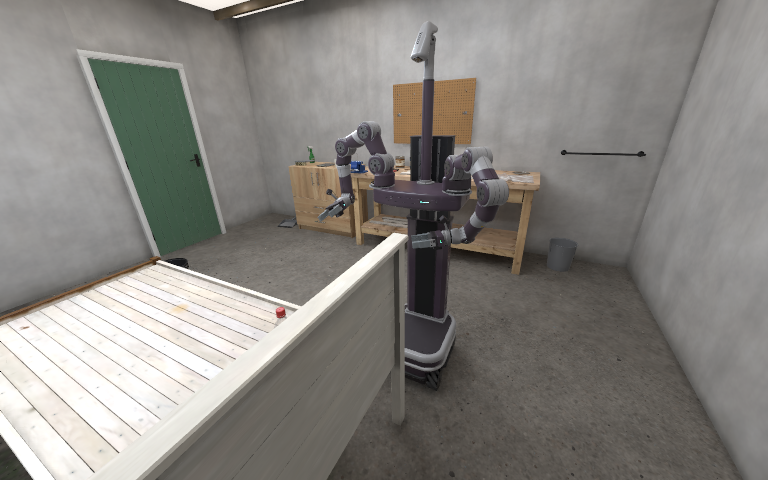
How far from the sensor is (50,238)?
2.611 meters

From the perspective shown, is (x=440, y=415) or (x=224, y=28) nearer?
(x=440, y=415)

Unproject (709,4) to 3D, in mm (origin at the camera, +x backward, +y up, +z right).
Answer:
(-2018, 1659, 2294)

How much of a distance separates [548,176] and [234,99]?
13.391ft

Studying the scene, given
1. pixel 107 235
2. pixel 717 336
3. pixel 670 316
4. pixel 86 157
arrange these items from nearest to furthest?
pixel 717 336, pixel 670 316, pixel 86 157, pixel 107 235

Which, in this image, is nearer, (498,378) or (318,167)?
(498,378)

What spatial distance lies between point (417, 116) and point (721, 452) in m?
3.207

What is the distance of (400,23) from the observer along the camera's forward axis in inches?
115.80

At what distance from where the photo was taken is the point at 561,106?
8.513ft

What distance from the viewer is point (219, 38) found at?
144.07 inches

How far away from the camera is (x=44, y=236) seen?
257.6 centimetres

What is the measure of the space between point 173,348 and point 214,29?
406.2cm

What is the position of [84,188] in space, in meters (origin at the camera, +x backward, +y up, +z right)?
(-2.760, 0.496, -2.887)

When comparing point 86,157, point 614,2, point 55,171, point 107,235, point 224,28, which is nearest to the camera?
point 614,2

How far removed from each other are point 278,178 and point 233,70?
59.77 inches

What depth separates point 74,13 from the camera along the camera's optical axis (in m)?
2.532

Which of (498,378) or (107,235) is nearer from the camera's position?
(498,378)

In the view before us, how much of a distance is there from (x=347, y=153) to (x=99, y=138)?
298.7 centimetres

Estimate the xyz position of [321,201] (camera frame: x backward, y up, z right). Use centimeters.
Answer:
(-369.1, 49.6, -80.6)

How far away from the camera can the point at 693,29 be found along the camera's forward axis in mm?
2091

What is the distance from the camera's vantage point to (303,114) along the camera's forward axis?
152.29 inches

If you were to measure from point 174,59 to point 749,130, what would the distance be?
4866 mm

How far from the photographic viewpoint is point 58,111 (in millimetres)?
2537
